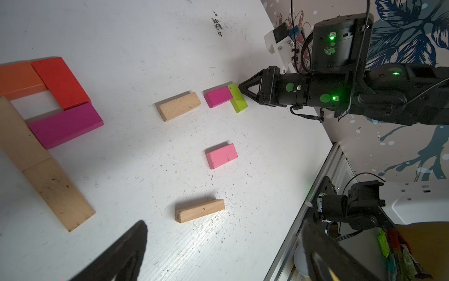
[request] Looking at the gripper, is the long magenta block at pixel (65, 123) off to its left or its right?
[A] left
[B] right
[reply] A
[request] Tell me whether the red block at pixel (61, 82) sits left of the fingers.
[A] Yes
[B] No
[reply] A
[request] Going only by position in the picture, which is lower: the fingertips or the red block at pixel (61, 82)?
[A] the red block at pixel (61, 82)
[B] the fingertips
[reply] B
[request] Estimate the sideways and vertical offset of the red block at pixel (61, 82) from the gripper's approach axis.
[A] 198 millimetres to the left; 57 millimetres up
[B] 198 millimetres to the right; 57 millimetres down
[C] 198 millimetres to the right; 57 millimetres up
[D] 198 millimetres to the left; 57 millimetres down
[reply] A
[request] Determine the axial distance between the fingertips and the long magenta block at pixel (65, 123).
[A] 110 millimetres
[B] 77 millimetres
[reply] A
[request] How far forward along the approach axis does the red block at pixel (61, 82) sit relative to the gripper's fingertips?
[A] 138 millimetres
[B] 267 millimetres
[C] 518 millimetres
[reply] A
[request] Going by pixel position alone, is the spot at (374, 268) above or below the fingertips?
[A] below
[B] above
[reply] A
